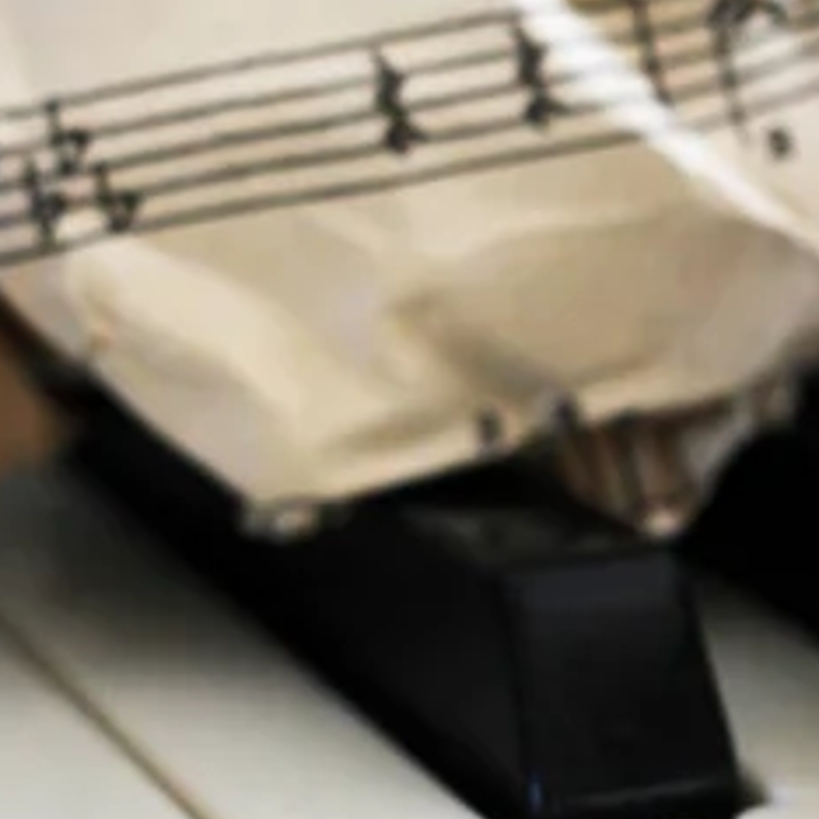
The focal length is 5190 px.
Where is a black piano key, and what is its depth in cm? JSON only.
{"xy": [477, 635], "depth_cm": 27.6}
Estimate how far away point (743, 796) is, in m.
0.275
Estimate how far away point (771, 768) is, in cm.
27.8
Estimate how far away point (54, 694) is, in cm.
28.4
